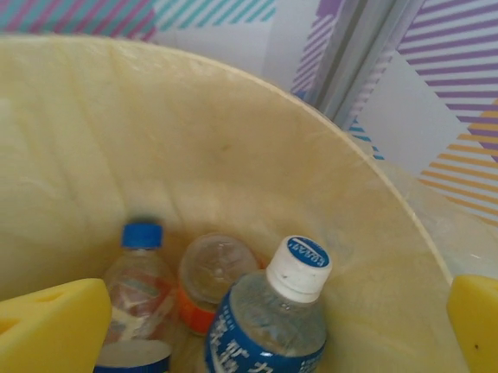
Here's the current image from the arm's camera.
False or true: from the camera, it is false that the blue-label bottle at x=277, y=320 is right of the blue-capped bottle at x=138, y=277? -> false
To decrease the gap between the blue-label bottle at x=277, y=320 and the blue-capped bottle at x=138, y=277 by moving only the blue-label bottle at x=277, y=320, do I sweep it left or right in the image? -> left
